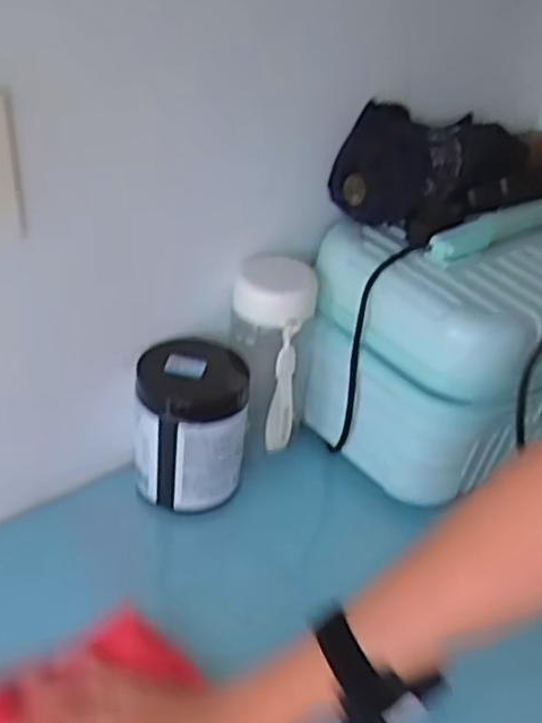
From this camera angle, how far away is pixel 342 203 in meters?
0.629

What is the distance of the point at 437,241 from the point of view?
23.59 inches

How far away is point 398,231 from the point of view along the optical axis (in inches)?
24.81

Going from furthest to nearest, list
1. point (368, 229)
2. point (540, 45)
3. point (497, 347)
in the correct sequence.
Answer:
point (540, 45) → point (368, 229) → point (497, 347)

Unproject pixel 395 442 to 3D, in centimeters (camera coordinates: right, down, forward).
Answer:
(10.2, 6.9, 61.2)

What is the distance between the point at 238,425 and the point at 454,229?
222 mm

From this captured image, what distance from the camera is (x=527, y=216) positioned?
644mm

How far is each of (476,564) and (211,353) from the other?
11.76 inches

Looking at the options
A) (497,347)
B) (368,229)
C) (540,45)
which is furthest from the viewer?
(540,45)

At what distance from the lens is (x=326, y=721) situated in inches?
16.12

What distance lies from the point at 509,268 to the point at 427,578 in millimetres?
299

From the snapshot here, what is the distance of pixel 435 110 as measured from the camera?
0.754 m

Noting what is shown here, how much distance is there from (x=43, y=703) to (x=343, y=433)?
0.331 m

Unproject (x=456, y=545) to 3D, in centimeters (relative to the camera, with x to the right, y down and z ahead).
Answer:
(10.1, 10.1, 39.8)

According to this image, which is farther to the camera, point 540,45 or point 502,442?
point 540,45

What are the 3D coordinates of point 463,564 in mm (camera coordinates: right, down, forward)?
(104, 110, 392)

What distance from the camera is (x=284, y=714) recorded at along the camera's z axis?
1.353 ft

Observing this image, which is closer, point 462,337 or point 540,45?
point 462,337

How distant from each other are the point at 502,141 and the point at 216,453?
373 millimetres

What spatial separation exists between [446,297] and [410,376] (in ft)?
0.212

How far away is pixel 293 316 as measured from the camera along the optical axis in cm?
59.5

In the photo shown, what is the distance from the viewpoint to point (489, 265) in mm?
607
